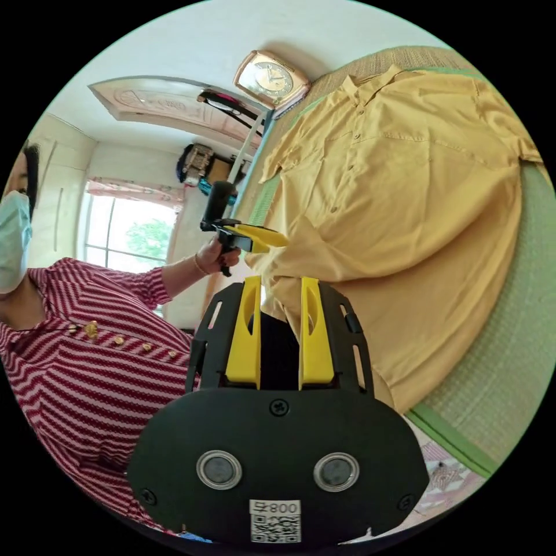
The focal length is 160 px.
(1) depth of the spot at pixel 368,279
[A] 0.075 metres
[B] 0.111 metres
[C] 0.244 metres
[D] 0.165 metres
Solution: C
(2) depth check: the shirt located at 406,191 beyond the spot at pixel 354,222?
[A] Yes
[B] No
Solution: B
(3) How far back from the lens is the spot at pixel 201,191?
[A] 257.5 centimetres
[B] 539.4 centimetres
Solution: A
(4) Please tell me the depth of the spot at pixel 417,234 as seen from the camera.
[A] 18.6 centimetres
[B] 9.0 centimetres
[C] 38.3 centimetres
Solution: A
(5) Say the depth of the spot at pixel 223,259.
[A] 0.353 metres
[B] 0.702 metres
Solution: A
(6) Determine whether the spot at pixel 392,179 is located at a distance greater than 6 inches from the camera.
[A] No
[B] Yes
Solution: B
